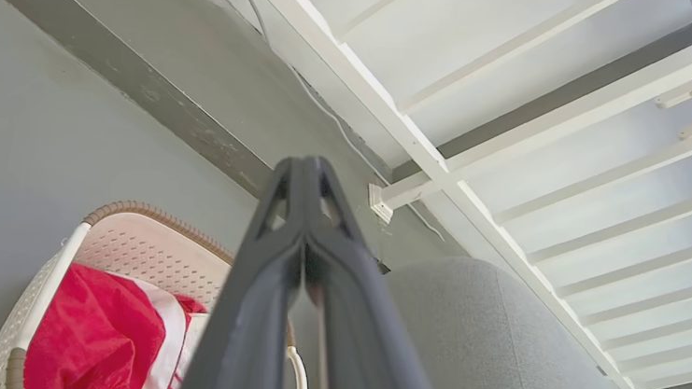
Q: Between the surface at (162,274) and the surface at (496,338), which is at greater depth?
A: The surface at (496,338).
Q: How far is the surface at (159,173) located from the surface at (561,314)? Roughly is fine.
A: 1.18 metres.
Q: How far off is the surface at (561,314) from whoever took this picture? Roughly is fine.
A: 1.38 metres.
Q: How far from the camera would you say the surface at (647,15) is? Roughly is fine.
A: 0.98 metres.
